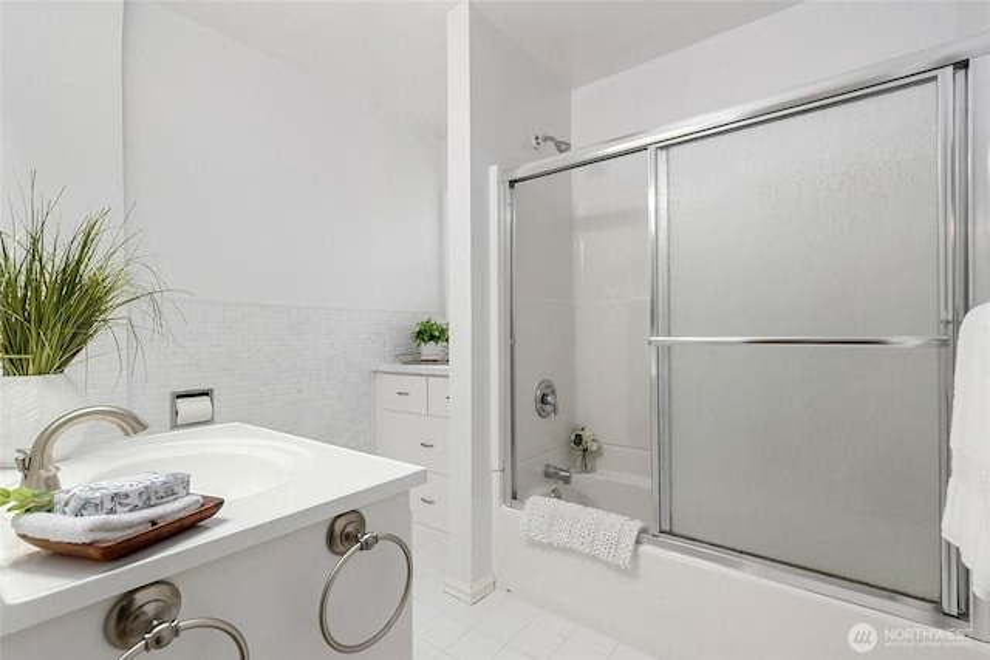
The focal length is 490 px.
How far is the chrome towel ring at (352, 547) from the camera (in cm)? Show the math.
Endpoints: (358, 511), (341, 653)
Physical span ~ 21.9 cm
Apparent span = sqrt((358 - 341)**2 + (653 - 511)**2) = 143 px
Distance = focal length * physical span / apparent span = 490 * 21.9 / 143 = 75.0 cm
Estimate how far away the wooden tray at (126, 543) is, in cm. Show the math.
Endpoints: (30, 545), (223, 503)
Physical span ~ 21.2 cm
Apparent span = sqrt((223 - 30)**2 + (545 - 503)**2) = 198 px
Distance = focal length * physical span / apparent span = 490 * 21.2 / 198 = 52.5 cm
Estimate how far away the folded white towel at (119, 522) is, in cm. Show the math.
Endpoints: (11, 527), (200, 505)
Physical span ~ 20.3 cm
Apparent span = sqrt((200 - 11)**2 + (527 - 505)**2) = 190 px
Distance = focal length * physical span / apparent span = 490 * 20.3 / 190 = 52.4 cm
